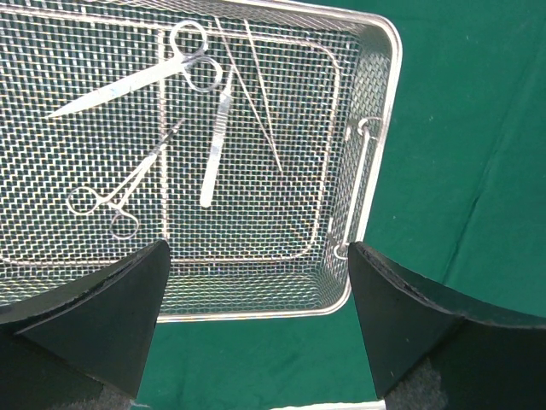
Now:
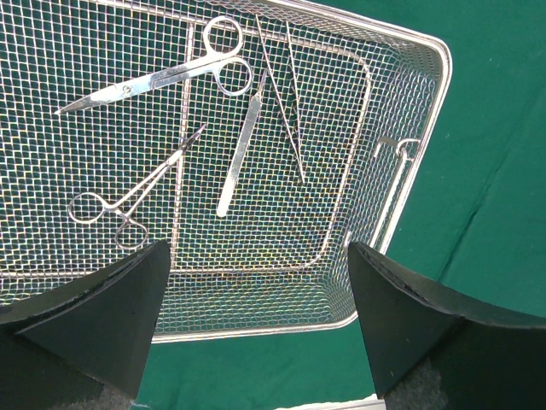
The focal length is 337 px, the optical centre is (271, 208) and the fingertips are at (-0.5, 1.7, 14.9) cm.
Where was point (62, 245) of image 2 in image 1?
[65, 236]
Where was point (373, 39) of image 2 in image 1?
[330, 27]
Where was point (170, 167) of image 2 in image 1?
[154, 161]
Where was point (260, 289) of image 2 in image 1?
[251, 279]
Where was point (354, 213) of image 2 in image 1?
[338, 199]
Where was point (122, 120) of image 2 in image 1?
[107, 121]
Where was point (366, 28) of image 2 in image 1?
[313, 14]
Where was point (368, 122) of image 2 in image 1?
[341, 109]
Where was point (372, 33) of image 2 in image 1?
[321, 19]
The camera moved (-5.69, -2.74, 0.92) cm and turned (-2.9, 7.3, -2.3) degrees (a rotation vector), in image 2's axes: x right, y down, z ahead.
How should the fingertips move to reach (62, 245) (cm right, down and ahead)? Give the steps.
Match in image 1: (65, 236)
Lens distortion: small
Corrected for the turn = (65, 236) rotated by (2.9, -7.3, 2.3) degrees = (1, 211)
Parallax in x = 1 - 62 = -61 px
Pixels from centre = 1 - 271 = -270 px
Depth = (focal length * move right - pixels from centre * move ahead) / parallax = (337 * (-5.69) - (-270) * 0.92) / (-61) = (-1917.53 - (-248.4)) / (-61) = -1669.13 / (-61) = 27.4 cm
Right of the camera ~ -17.2 cm
Down from the camera ~ 3.0 cm
Offset = (right, down, depth) - fingertips = (-17.2, 3.0, 27.4) - (-0.5, 1.7, 14.9) = (-16.7, 1.3, 12.5) cm
Would closing now pinch that exact spot? no
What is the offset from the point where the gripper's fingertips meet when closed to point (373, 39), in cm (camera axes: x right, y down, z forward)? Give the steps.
Match in image 1: (330, 27)
Lens distortion: small
Corrected for the turn = (330, 27) rotated by (2.9, -7.3, 2.3) degrees = (295, 9)
Parallax in x = 295 - 373 = -78 px
Pixels from centre = 295 - 271 = 24 px
Depth = (focal length * move right - pixels from centre * move ahead) / parallax = (337 * (-5.69) - 24 * 0.92) / (-78) = (-1917.53 - 22.08) / (-78) = -1939.61 / (-78) = 24.9 cm
Right of the camera = (x - centre x) * depth / focal length = (373 - 271) * 24.9 / 337 = 7.5 cm
Down from the camera = (y - centre y) * depth / focal length = (39 - 208) * 24.9 / 337 = -12.5 cm
Offset = (right, down, depth) - fingertips = (7.5, -12.5, 24.9) - (-0.5, 1.7, 14.9) = (8.0, -14.2, 10.0) cm
Would closing now pinch that exact spot? no
